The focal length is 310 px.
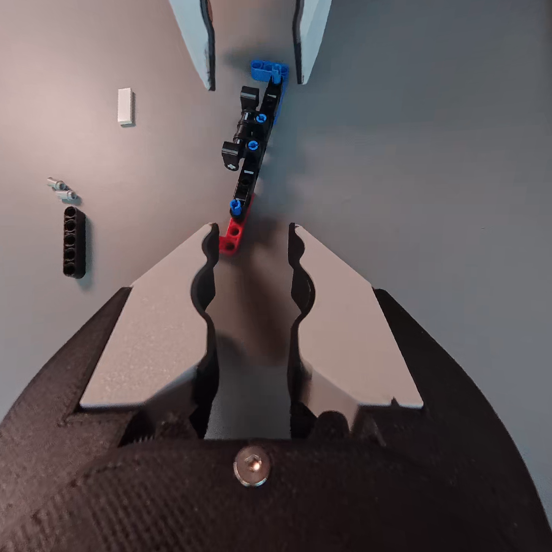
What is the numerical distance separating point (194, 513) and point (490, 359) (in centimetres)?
15.3

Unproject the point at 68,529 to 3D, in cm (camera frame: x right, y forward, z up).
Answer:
(-3.0, 4.4, -3.6)

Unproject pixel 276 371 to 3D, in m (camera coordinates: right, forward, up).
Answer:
(-0.001, 0.150, -0.045)

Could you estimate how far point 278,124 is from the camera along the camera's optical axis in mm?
176

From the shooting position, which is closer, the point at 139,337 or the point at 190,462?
the point at 190,462

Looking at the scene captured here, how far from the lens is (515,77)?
183 millimetres

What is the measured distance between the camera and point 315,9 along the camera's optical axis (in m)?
0.13

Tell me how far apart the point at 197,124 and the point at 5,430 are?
0.17m

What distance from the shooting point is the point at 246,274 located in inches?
6.24

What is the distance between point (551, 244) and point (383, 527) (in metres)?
0.18

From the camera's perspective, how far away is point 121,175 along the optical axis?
16.8 cm

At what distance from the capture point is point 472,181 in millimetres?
170

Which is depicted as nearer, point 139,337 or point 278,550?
point 278,550

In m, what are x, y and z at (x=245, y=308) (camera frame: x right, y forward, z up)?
(-0.017, 0.155, -0.016)

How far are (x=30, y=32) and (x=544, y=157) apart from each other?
0.33 metres

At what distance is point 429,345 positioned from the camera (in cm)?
8.1

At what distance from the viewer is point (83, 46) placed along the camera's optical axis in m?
0.18

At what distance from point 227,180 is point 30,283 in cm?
12.0

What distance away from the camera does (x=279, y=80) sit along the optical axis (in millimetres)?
169

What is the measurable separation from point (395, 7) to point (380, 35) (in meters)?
0.02
